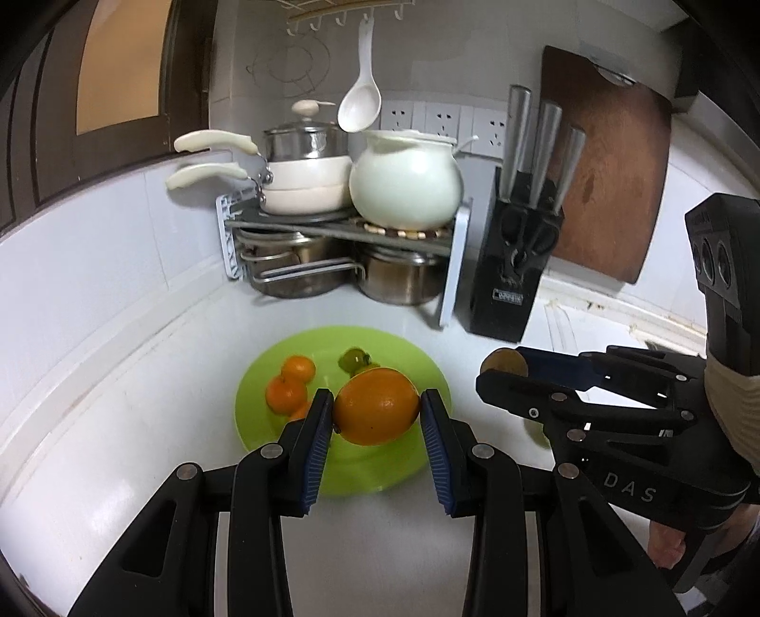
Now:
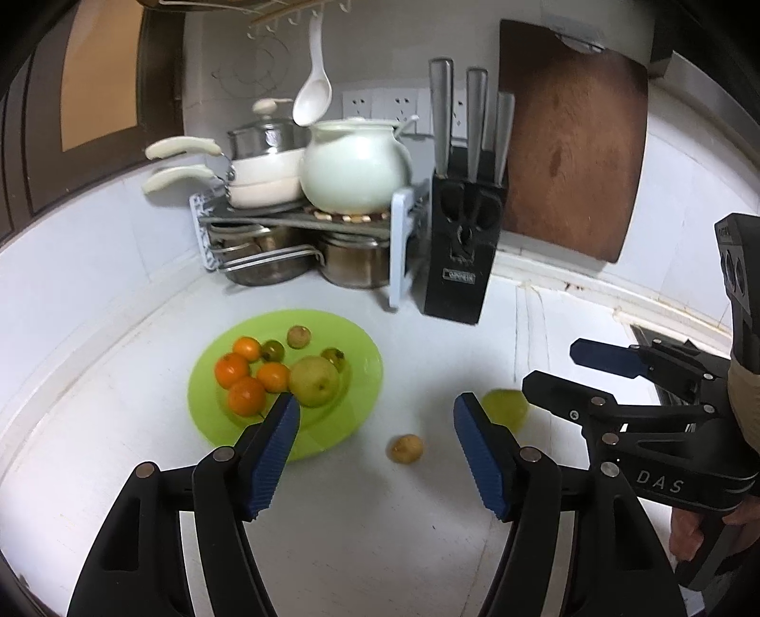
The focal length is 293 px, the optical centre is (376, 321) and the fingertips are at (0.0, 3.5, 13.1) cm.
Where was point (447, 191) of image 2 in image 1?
[509, 215]
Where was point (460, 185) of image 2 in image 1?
[524, 211]
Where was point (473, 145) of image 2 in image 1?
[538, 173]
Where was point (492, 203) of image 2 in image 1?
[552, 230]
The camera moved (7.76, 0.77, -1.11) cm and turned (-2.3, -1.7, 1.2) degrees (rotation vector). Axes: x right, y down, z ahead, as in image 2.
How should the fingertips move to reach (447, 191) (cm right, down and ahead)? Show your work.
Match in image 1: (509, 215)
Lens distortion: too large to triangulate
Depth by eye ~ 29.4 cm
Right of the camera ~ 7.8 cm
Down from the camera ~ -14.5 cm
From the fingertips = (right, down, depth) - fingertips = (7.8, -14.5, 29.4) - (0.0, 3.5, 13.1) = (7.8, -18.0, 16.3) cm
Between the fingers? no
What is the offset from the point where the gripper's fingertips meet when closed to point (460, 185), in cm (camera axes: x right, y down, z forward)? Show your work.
Match in image 1: (524, 211)
Lens distortion: too large to triangulate
Depth by eye ~ 27.9 cm
Right of the camera ~ 8.9 cm
Down from the camera ~ -14.5 cm
From the fingertips = (right, down, depth) - fingertips = (8.9, -14.5, 27.9) - (0.0, 3.5, 13.1) = (8.9, -18.0, 14.8) cm
Between the fingers? no
